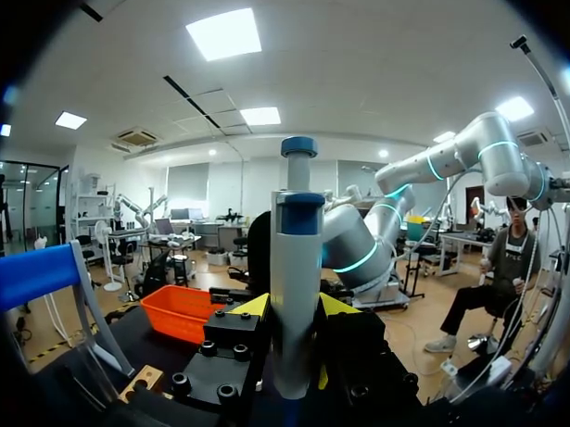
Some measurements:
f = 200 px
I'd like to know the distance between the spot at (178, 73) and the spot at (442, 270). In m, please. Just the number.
4.84
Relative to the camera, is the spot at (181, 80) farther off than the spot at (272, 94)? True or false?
False
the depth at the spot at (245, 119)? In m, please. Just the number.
2.95
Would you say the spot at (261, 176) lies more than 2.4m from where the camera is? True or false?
True
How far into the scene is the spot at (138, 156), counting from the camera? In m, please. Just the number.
3.79
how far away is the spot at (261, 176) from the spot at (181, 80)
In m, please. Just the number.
3.65
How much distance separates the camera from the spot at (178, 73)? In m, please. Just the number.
1.55
